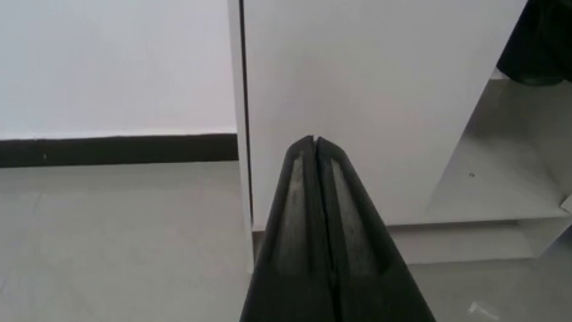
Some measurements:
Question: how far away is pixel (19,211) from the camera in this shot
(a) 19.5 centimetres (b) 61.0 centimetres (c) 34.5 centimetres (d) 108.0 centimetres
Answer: b

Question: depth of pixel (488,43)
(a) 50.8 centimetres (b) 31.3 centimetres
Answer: b

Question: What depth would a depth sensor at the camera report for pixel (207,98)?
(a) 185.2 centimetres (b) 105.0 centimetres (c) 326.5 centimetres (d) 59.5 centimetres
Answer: d

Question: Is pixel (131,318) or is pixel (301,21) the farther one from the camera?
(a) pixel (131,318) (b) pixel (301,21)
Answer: a

